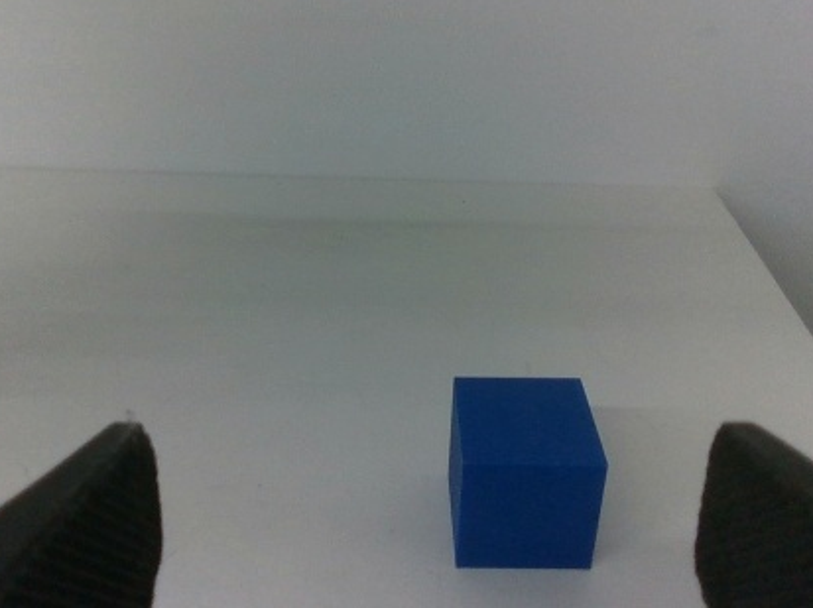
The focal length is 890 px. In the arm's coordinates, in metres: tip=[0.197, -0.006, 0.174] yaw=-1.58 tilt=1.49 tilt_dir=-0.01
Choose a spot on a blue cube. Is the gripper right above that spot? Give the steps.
Blue cube: pixel (528, 471)
Going straight down, the gripper lands: below the picture
Error right in the picture ≈ 0.044 m
Error up in the picture ≈ 0.151 m
Picture right, in the arm's axes = (cos(yaw), sin(yaw)) = (cos(-1.58), sin(-1.58)) = (-0.009, -1.000)
Picture up, in the arm's axes = (-sin(yaw), cos(yaw)) = (1.000, -0.009)
Move = error right × picture right + error up × picture up = 0.044 × (-0.009, -1.000) + 0.151 × (1.000, -0.009) = (0.151, -0.045) m
Goal = tip + move = (0.197, -0.006) + (0.151, -0.045) = (0.348, -0.051) m
Length of the move = √(0.151² + (-0.045)²) = 0.158 m
Lined up (within 0.02 m)? 0.158 ≥ 0.02, so no
